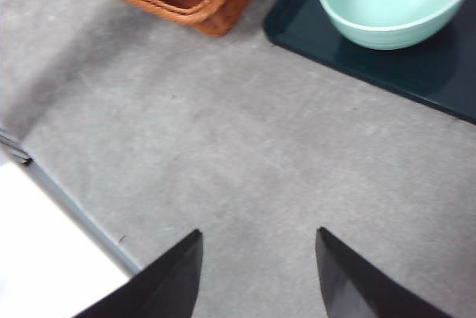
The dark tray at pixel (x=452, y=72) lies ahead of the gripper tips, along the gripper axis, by twenty centimetres.
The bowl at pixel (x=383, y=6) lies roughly thirty centimetres from the fingertips.
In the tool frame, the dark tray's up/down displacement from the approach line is three centimetres up.
